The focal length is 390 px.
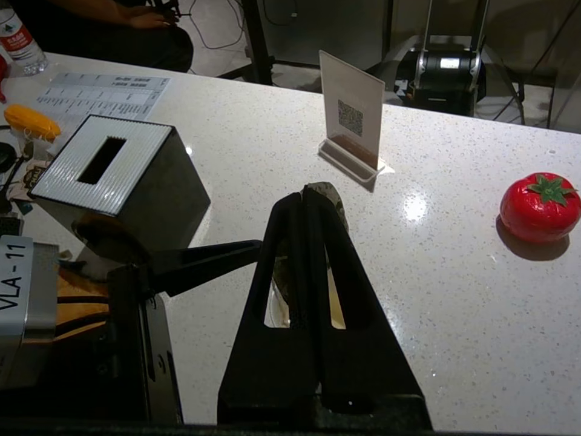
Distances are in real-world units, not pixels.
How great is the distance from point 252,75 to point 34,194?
1.67 metres

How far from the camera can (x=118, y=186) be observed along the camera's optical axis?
1.360 ft

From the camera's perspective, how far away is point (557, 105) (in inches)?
59.33

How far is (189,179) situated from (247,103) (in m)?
0.24

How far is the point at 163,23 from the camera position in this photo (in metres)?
1.19

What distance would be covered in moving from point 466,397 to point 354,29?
171.3 centimetres

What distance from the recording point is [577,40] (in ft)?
4.75

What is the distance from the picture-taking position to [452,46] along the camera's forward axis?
1.24 metres

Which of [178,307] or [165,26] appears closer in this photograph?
[178,307]

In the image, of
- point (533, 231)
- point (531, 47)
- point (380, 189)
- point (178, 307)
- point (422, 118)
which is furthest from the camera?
point (531, 47)

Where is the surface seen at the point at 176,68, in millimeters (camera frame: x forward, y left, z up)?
(1211, 361, 472)

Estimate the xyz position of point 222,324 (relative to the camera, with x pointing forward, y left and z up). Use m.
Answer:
(0.475, 0.085, -0.132)

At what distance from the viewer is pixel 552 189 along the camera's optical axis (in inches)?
17.31

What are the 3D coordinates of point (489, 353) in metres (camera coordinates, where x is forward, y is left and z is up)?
(0.414, -0.208, -0.142)

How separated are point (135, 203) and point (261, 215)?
0.19m

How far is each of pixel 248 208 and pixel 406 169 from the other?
0.761ft

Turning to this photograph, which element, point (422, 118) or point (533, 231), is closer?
point (533, 231)

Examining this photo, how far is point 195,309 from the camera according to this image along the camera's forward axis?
49.1 cm

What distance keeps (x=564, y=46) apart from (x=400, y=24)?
2.093 feet

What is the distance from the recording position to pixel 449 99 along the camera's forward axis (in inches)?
52.44

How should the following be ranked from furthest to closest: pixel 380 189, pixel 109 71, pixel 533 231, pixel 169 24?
1. pixel 169 24
2. pixel 109 71
3. pixel 380 189
4. pixel 533 231

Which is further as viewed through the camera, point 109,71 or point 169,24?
point 169,24

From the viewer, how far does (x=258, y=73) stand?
174.3 cm
